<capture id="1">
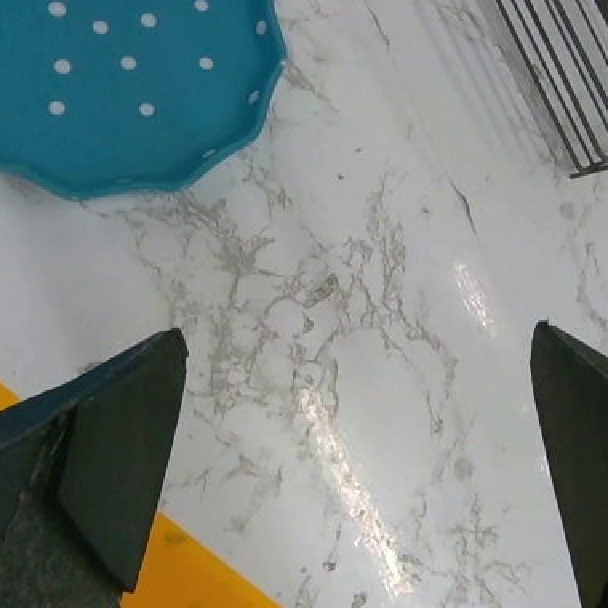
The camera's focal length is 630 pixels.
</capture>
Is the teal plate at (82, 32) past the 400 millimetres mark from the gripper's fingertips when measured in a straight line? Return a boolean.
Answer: False
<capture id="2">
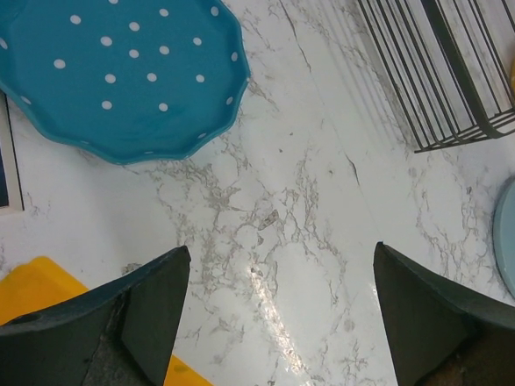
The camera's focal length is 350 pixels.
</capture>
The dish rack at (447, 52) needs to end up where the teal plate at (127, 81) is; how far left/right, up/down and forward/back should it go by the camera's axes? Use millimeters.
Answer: Left 274 millimetres; down 30 millimetres; back 11 millimetres
